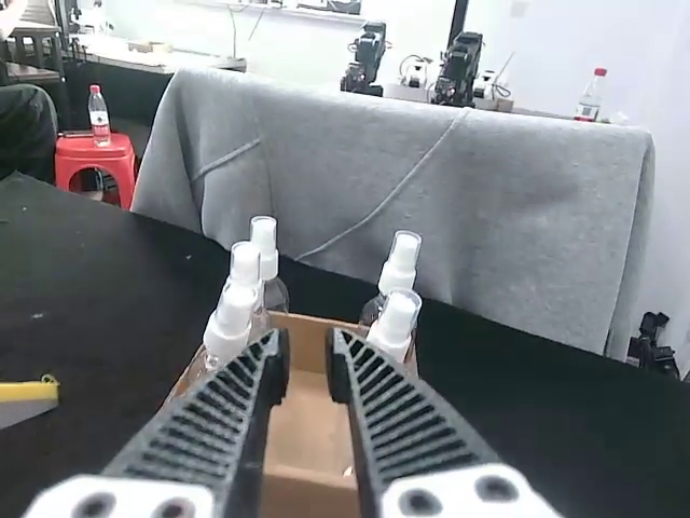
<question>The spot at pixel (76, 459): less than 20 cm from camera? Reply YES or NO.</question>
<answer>NO.</answer>
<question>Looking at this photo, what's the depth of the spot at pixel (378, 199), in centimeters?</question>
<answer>50.6 cm.</answer>
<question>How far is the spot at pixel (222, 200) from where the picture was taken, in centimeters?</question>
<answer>53.6 cm.</answer>
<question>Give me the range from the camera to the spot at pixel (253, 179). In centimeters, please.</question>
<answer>52.8 cm.</answer>
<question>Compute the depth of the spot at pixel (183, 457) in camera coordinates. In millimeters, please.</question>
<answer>84 mm.</answer>
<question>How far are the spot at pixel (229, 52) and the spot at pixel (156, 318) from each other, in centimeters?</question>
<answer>205.7 cm.</answer>
